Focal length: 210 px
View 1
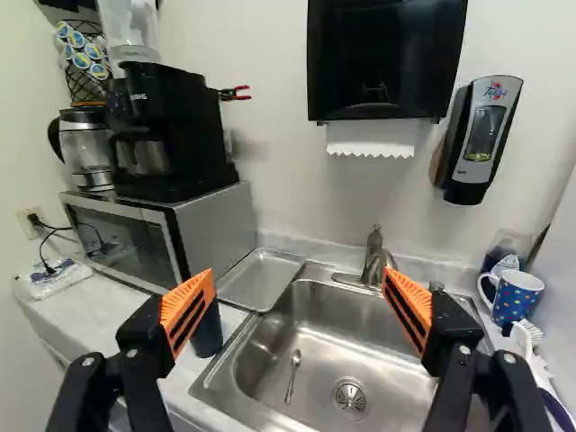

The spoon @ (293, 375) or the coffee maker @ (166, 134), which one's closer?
coffee maker

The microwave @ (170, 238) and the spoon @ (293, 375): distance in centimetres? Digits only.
52.6

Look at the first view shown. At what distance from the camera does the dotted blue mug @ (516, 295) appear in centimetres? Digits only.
49.4

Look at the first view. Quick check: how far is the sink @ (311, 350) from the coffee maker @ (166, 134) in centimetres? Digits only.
76.3

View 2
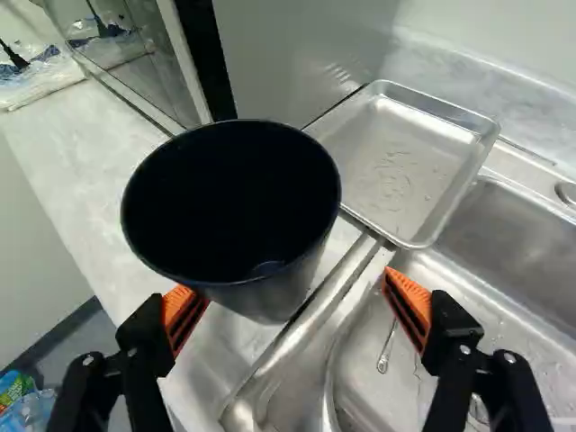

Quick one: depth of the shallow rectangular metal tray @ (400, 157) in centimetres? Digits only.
33.6

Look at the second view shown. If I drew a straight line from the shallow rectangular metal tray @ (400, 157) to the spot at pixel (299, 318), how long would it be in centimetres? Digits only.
28.5

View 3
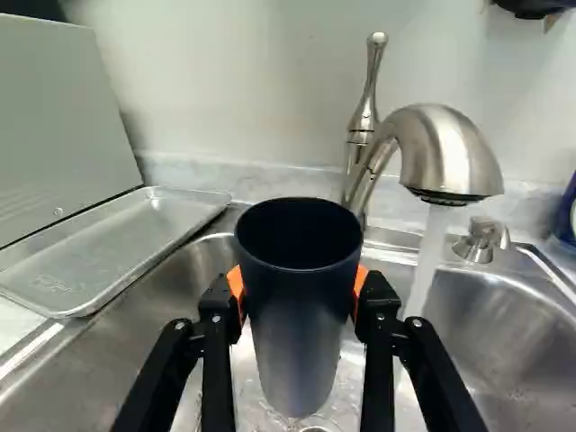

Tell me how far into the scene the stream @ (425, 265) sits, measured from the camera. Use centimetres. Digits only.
14.3

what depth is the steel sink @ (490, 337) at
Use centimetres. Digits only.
30.3

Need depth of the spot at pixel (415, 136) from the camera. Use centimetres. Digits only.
13.6

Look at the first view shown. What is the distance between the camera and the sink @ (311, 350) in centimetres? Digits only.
70.3

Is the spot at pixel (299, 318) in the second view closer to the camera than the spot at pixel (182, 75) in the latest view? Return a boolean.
True

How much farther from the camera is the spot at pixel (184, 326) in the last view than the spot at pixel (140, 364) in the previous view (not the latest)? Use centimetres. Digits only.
2.1

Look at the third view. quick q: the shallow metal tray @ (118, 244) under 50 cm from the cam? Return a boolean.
True

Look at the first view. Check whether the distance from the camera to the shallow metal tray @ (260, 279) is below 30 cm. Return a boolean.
False

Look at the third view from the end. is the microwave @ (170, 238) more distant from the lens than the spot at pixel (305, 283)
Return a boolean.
False

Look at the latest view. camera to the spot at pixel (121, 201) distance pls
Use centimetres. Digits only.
44.7

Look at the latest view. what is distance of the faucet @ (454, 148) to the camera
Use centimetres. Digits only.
11.5

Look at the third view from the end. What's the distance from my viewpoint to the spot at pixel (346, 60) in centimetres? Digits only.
40.1

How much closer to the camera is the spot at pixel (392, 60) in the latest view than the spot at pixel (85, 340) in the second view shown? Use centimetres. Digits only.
55.5

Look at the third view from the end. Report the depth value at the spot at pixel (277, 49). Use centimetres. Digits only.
62.7

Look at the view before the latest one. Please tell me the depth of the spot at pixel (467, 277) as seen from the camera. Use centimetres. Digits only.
42.4

